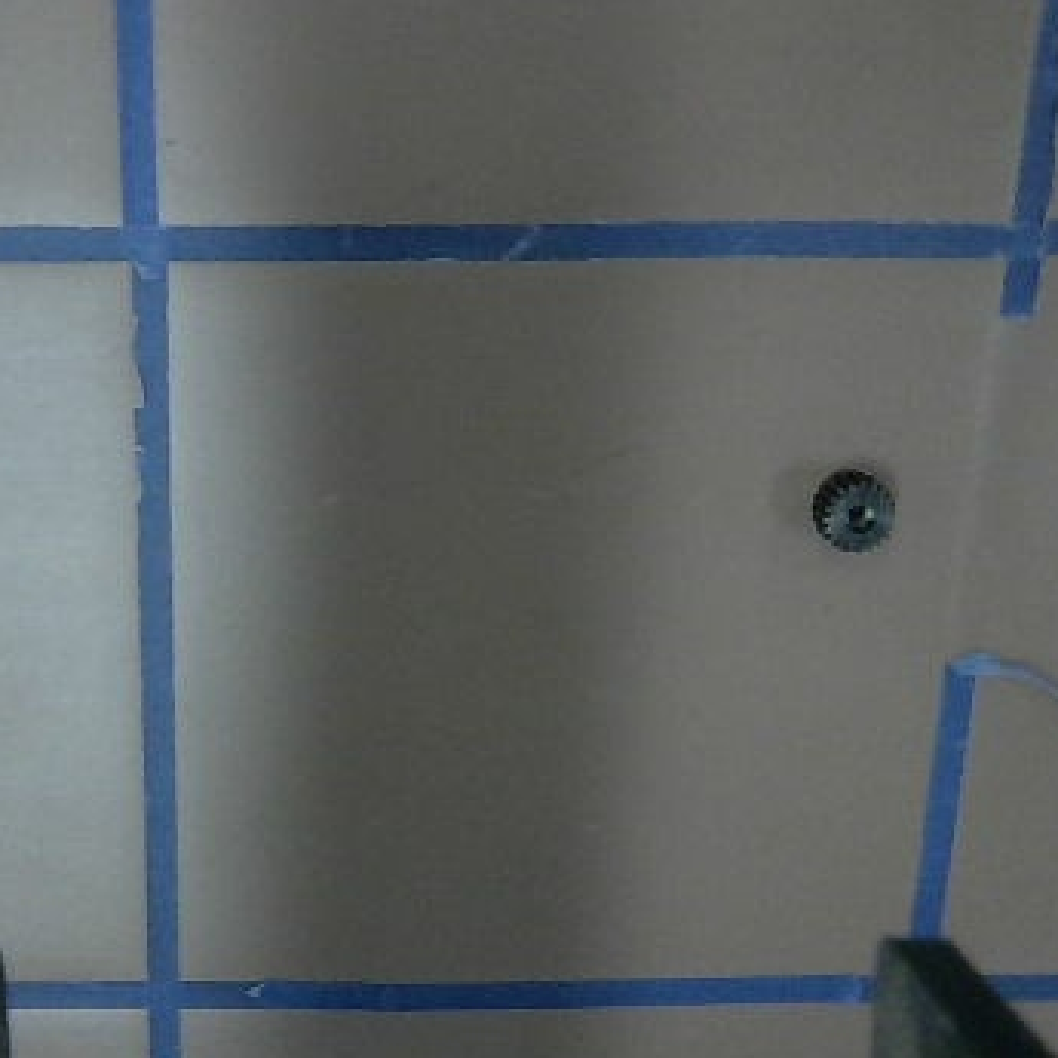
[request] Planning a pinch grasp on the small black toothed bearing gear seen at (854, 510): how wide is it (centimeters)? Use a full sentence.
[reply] To fit around the small black toothed bearing gear seen at (854, 510), the fingers should spread 2.3 cm.
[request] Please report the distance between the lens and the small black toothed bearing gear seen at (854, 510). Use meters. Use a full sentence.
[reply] The estimated depth of the small black toothed bearing gear seen at (854, 510) from the camera is 0.409 m.
